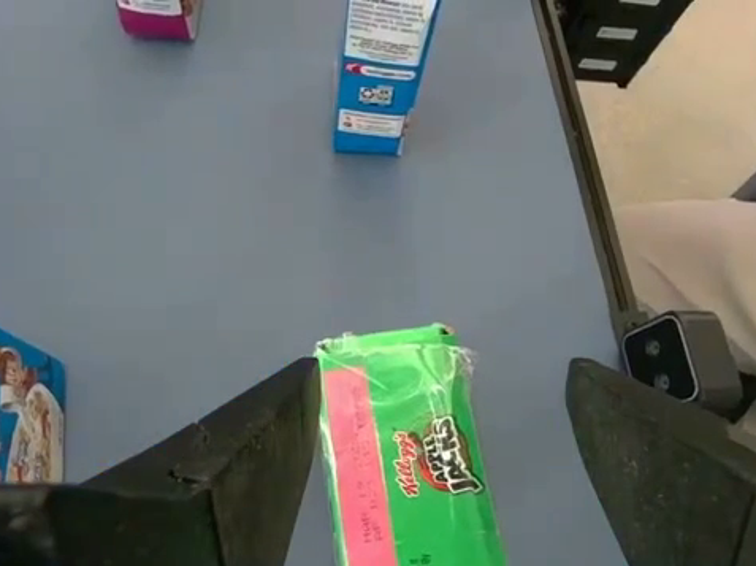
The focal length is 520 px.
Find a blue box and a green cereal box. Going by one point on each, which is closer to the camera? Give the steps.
Blue box: pixel (389, 24), depth ≈ 22.7 cm
Green cereal box: pixel (414, 514), depth ≈ 12.6 cm
Depths: 12.6 < 22.7
Answer: green cereal box
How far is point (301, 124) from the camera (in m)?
0.32
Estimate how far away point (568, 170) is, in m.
0.34
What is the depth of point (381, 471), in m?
0.13
